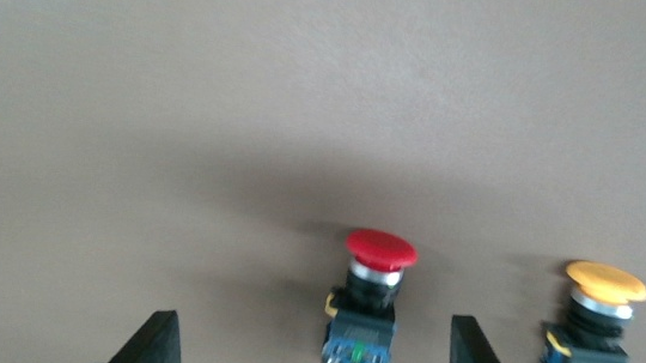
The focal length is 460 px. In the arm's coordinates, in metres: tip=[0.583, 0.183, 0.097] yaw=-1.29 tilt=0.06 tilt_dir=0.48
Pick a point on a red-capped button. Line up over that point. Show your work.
Red-capped button: pixel (379, 250)
Spot straight below the gripper: (331, 250)
Gap right in the picture ~ 0.026 m
Gap up in the picture ~ 0.005 m
Picture right, in the arm's axes = (cos(yaw), sin(yaw)) = (cos(-1.29), sin(-1.29)) = (0.277, -0.961)
Picture up, in the arm's axes = (-sin(yaw), cos(yaw)) = (0.961, 0.277)
Move = gap right * picture right + gap up * picture up = 0.026 * (0.277, -0.961) + 0.005 * (0.961, 0.277) = (0.012, -0.024) m
Goal = tip + move = (0.583, 0.183) + (0.012, -0.024) = (0.595, 0.159) m
Distance to move = sqrt(0.012**2 + (-0.024)**2) = 0.027 m
Lined up to begin with (within 0.02 m)? 0.027 >= 0.02, so no
